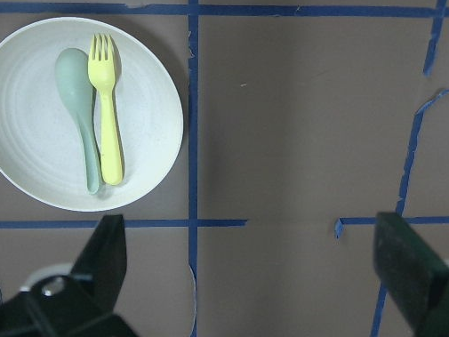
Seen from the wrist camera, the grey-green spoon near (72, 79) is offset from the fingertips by 0.159 meters left.
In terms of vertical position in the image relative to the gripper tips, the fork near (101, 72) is further up.
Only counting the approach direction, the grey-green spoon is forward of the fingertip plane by 0.251 meters.
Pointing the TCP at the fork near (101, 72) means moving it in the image up.
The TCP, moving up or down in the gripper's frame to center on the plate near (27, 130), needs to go 0.025 meters down.
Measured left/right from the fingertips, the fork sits 0.129 meters left.
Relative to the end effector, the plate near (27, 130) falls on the left.
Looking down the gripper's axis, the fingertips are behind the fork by 0.247 meters.
